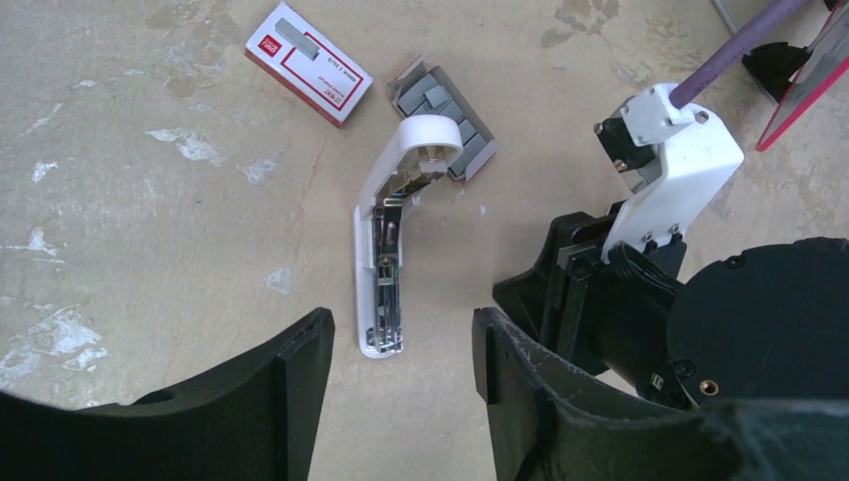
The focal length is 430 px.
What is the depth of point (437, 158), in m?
0.19
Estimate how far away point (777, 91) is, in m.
0.43
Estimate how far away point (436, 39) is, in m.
0.30
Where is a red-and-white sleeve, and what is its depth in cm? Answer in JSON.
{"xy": [308, 62], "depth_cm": 25.6}
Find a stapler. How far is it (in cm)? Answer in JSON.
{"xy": [378, 271], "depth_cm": 26.7}
